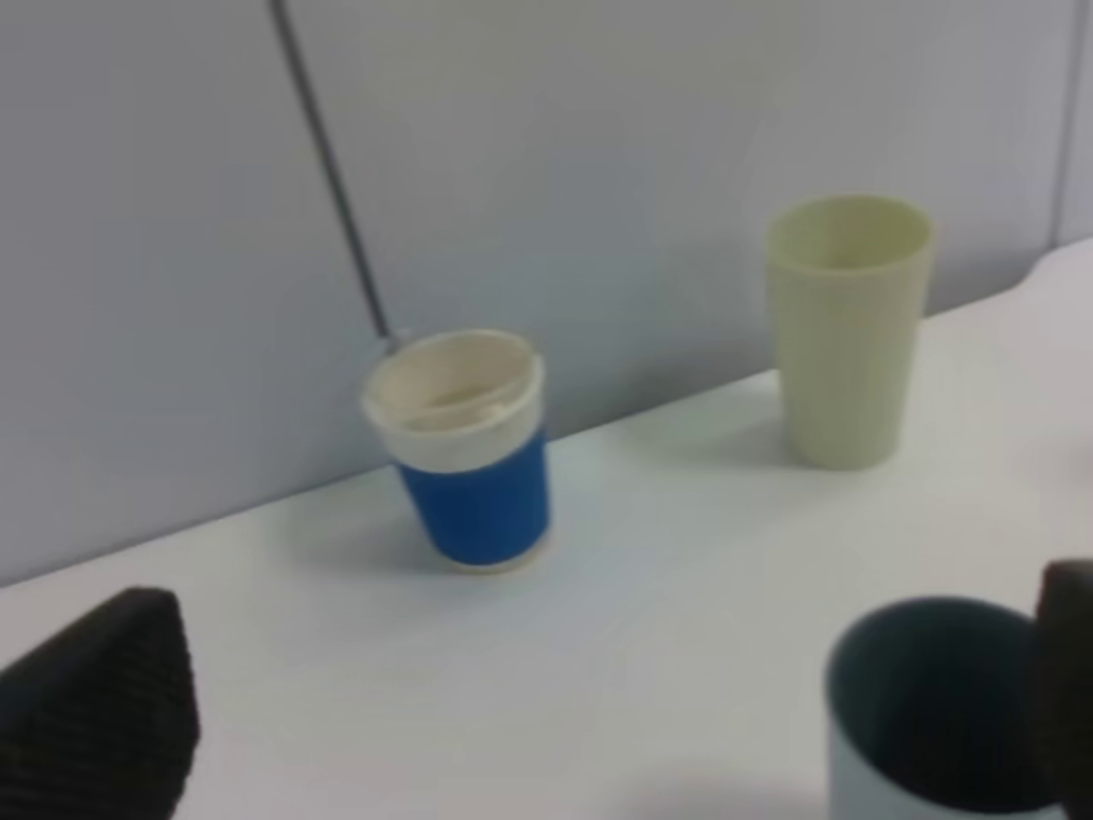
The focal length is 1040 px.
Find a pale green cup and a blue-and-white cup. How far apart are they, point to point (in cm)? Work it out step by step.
Pale green cup: pixel (844, 328), depth ~ 49.0 cm
Blue-and-white cup: pixel (463, 448), depth ~ 46.2 cm
Gap in the image plane ~ 18.6 cm
Depth gap = 49.0 - 46.2 = 2.8 cm
Distance = sqrt(gap in the image plane**2 + depth gap**2) = sqrt(18.6**2 + 2.8**2) = 18.8 cm
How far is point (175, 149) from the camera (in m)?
0.485
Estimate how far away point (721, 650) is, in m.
0.443
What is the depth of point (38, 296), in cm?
50.2
